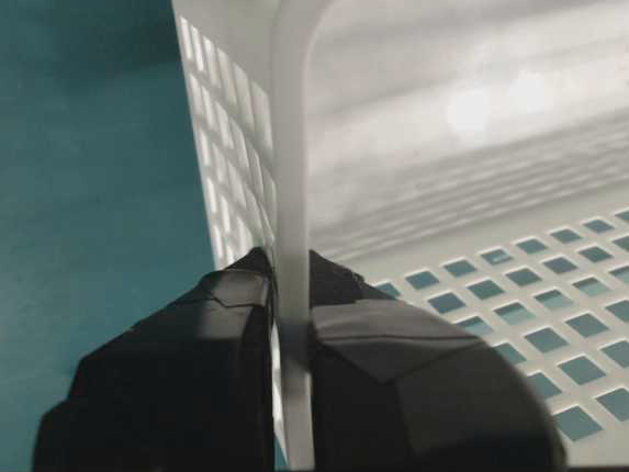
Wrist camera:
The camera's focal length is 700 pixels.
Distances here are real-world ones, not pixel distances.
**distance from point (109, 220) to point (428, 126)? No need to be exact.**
~119 mm

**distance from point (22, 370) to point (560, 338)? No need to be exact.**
~187 mm

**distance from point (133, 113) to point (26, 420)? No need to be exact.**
~123 mm

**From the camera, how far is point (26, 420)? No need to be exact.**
~260 mm

